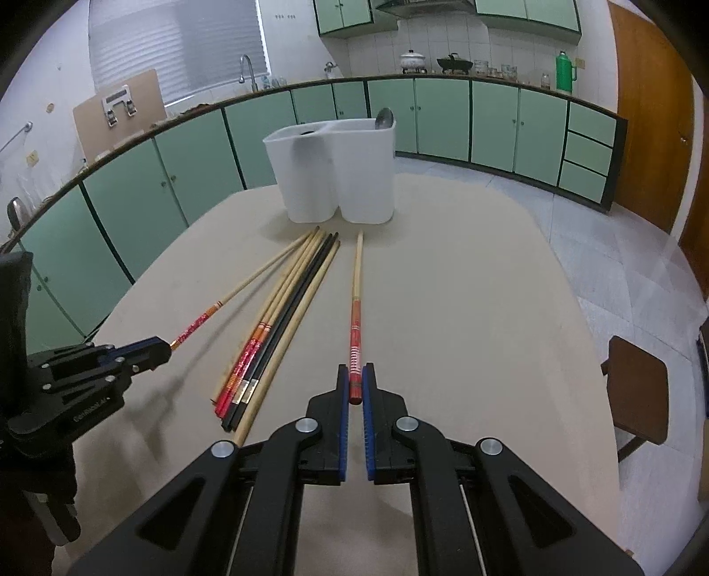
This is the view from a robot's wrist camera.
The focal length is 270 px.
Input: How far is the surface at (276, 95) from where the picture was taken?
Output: Around 130 cm
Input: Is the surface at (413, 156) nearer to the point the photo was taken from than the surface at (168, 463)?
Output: No
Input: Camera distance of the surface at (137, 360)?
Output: Around 14 cm
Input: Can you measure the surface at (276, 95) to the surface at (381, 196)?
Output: Around 164 cm
